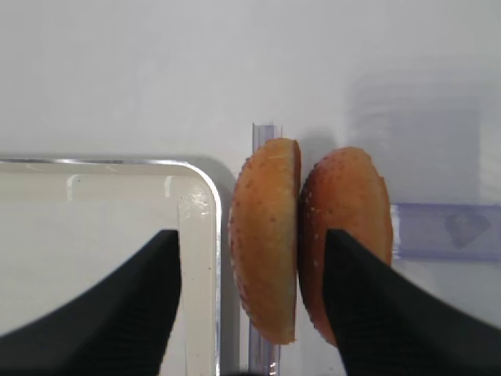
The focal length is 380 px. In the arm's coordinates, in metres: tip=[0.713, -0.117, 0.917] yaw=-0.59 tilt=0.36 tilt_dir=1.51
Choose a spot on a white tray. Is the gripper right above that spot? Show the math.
White tray: pixel (200, 212)
Spot straight below the gripper: (260, 241)
Gap right in the image ≈ -0.058 m
Gap up in the image ≈ -0.009 m, after correcting for the viewing angle (in raw pixels, the point is above the landing spot)
Image right, in the arm's axes = (cos(yaw), sin(yaw)) = (cos(-0.59), sin(-0.59)) = (0.831, -0.556)
Image up, in the arm's axes = (-sin(yaw), cos(yaw)) = (0.556, 0.831)
Move = gap right × image right + gap up × image up = -0.058 × (0.831, -0.556) + (-0.009) × (0.556, 0.831) = (-0.053, 0.025) m
Goal = tip + move = (0.713, -0.117) + (-0.053, 0.025) = (0.660, -0.092) m
Length of the move = √((-0.053)² + 0.025²) = 0.059 m
Lined up (within 0.02 m)? 0.059 ≥ 0.02, so no
